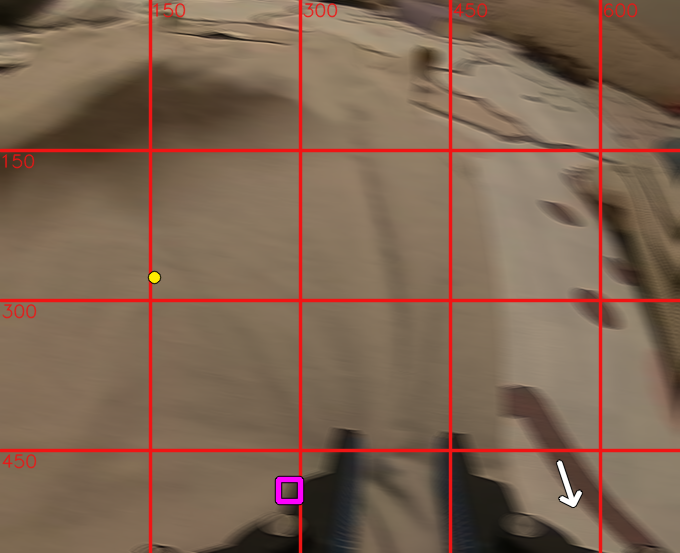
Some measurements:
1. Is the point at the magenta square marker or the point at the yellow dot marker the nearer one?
The point at the magenta square marker is in front.
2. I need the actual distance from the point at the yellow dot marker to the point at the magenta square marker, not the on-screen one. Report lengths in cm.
It comes to 9 cm.
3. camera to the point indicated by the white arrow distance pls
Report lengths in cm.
The camera is 10 cm from the point indicated by the white arrow.
